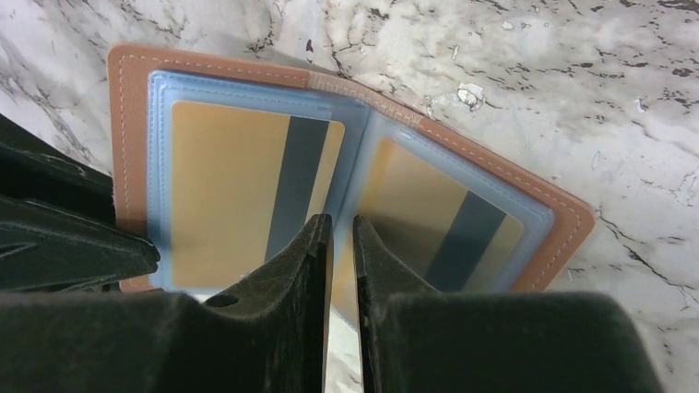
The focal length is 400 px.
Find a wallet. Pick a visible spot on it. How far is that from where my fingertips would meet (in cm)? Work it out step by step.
Where the fingertips would meet: at (342, 225), depth ≈ 14.9 cm
Wallet: at (257, 146), depth ≈ 13.5 cm
Ahead = object depth − fingertip depth = 13.5 − 14.9 = -1.4 cm
Right of the fingertips ≈ -2.8 cm
Down from the fingertips ≈ -2.8 cm
Distance = √(ahead² + right² + down²) = √((-1.4)² + (-2.8)² + (-2.8)²) = 4.2 cm
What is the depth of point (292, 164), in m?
0.141
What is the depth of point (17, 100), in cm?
32.4
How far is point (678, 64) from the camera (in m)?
0.090
